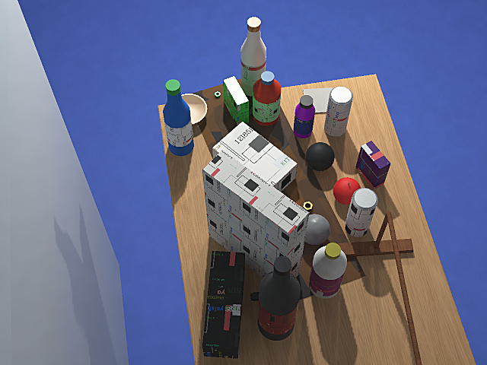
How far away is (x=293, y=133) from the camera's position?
1.69m

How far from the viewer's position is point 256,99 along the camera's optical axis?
64.16 inches

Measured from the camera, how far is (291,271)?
4.726ft

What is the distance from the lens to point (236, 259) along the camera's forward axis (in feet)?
4.77

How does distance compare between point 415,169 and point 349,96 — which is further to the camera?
point 415,169

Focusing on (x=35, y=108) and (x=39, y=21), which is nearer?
(x=35, y=108)

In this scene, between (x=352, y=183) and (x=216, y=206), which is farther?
(x=352, y=183)

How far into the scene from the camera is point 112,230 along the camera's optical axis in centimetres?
258.2

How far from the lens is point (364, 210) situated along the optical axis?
1443mm

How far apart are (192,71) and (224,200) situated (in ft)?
5.55

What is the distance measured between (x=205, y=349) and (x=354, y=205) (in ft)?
1.37

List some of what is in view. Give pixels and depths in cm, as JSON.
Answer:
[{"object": "ball", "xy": [316, 230], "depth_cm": 149.4}]

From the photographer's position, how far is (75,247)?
1.63 m

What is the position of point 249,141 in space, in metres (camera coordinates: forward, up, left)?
(1.606, 0.092, -0.015)

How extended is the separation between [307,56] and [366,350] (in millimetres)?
1790

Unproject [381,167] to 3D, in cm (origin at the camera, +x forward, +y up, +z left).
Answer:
(154.0, 3.2, -30.1)

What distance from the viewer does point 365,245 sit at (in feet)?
5.03

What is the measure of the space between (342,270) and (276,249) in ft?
0.48
